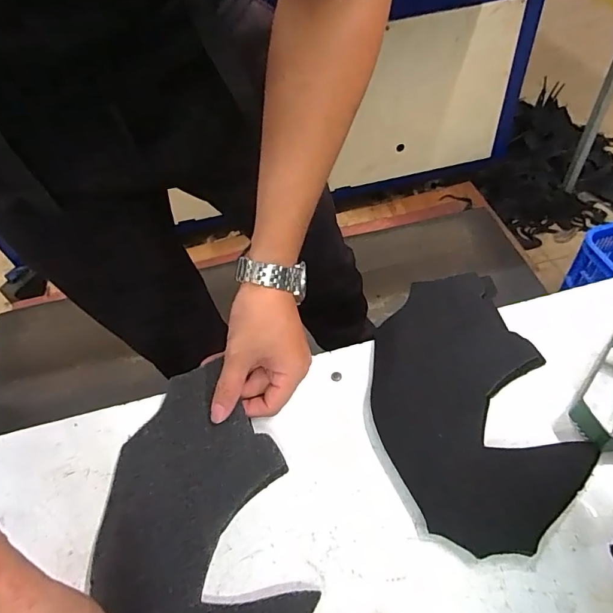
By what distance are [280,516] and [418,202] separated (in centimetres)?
140.7

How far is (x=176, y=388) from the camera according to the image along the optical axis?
0.412 meters

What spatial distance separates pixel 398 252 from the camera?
135.8 centimetres

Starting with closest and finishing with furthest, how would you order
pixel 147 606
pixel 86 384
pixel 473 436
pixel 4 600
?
pixel 4 600 → pixel 147 606 → pixel 473 436 → pixel 86 384

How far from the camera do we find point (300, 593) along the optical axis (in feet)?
1.018

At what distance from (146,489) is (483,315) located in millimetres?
355

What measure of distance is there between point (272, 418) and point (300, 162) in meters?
0.226

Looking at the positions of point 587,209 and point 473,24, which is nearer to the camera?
point 473,24

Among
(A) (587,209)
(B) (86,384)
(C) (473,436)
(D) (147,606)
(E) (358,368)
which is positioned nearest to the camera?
(D) (147,606)

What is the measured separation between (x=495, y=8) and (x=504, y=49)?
124 millimetres

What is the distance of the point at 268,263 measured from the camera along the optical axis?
370 mm

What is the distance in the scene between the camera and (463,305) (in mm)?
448

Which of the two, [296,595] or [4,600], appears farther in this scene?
[296,595]

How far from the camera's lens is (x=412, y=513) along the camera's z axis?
336 mm

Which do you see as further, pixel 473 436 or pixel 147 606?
pixel 473 436

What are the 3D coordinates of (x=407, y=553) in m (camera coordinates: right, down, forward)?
(0.077, 0.187, 0.320)

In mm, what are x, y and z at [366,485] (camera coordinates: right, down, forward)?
(50, 149, 352)

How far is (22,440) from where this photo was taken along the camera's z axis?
1.342 feet

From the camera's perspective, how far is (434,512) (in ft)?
1.075

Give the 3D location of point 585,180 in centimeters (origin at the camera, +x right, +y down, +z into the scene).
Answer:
(107.3, -48.0, 164.3)

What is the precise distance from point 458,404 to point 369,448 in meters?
0.087

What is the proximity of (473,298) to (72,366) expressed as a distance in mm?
1148

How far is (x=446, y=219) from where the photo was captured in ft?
4.762
